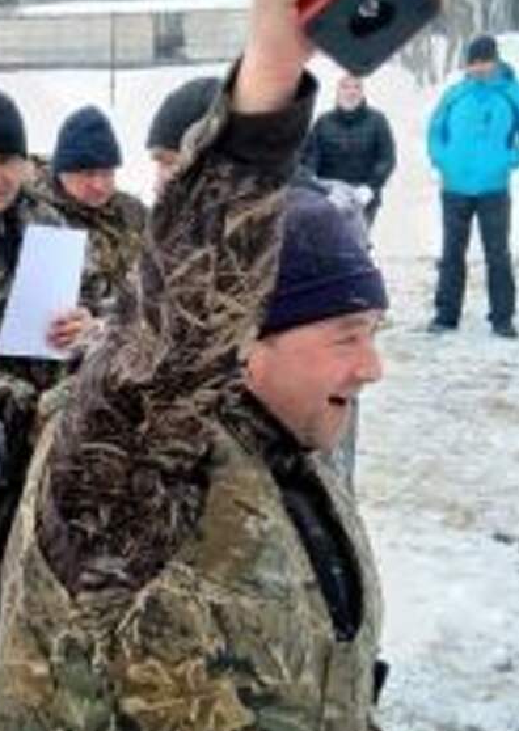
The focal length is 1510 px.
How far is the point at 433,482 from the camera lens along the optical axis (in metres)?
7.02

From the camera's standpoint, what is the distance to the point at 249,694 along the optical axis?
1.59m

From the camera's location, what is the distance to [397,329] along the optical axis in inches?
404

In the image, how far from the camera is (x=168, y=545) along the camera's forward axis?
1.56 m

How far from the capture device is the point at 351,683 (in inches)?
67.9

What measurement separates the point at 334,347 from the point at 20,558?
0.42 m

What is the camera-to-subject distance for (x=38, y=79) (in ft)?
103

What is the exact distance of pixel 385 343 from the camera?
386 inches

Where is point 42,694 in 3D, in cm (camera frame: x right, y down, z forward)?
(-24, 36, 165)

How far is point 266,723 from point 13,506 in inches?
76.0

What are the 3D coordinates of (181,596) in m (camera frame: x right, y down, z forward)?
(-0.08, 0.24, 1.56)

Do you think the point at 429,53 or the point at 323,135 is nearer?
the point at 323,135

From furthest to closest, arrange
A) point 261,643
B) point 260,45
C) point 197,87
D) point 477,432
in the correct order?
point 477,432 → point 197,87 → point 261,643 → point 260,45

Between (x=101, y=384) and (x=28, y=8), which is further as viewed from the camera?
(x=28, y=8)

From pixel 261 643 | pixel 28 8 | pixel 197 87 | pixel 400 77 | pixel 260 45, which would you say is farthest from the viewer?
pixel 28 8

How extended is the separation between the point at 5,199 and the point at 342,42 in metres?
2.32

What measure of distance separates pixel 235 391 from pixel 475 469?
5.69 meters

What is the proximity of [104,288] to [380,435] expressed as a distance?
4.16 m

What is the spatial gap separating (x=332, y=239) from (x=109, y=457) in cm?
38

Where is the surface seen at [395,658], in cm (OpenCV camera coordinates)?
(45, 98, 503)

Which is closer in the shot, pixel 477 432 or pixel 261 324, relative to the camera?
pixel 261 324

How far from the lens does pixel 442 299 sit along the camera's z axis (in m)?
10.1

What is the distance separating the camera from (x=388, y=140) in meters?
9.59
